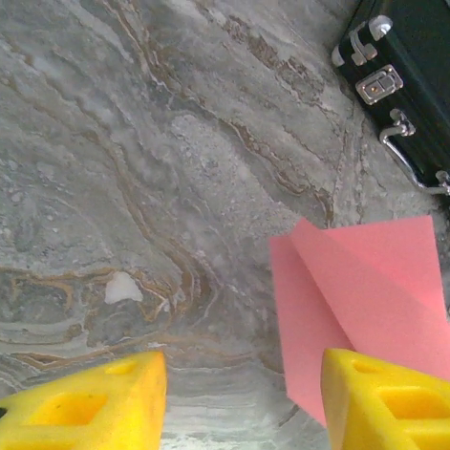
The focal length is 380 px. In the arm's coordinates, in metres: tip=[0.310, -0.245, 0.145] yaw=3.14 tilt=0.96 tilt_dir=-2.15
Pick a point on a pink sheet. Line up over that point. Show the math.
Pink sheet: pixel (366, 287)
Spot straight below the gripper: (86, 360)
Offset right in the image ≈ 0.118 m
Offset up in the image ≈ 0.038 m
Image right, in the arm's axes = (cos(yaw), sin(yaw)) = (cos(3.14), sin(3.14)) = (-1.000, 0.002)
Image up, in the arm's axes = (-sin(yaw), cos(yaw)) = (-0.002, -1.000)
Move = offset right × image right + offset up × image up = 0.118 × (-1.000, 0.002) + 0.038 × (-0.002, -1.000) = (-0.118, -0.038) m
New position = tip + move = (0.310, -0.245) + (-0.118, -0.038) = (0.192, -0.283) m
Distance to move = √((-0.118)² + (-0.038)²) = 0.124 m
Lined up already (within 0.02 m)? 0.124 ≥ 0.02, so no
